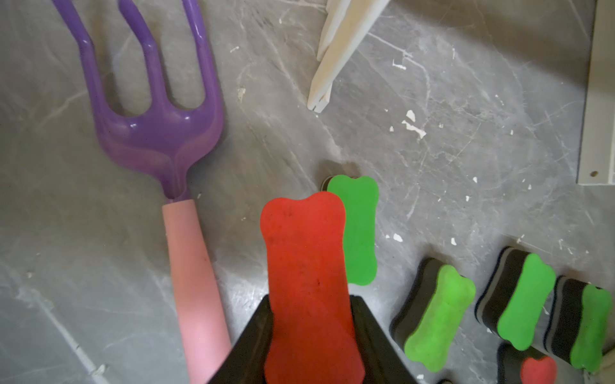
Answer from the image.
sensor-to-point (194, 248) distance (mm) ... 130
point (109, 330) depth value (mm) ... 133
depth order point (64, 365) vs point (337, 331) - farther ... point (64, 365)
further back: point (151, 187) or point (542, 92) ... point (542, 92)
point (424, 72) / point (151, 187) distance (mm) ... 225
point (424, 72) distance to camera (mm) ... 184
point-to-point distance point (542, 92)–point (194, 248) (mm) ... 336
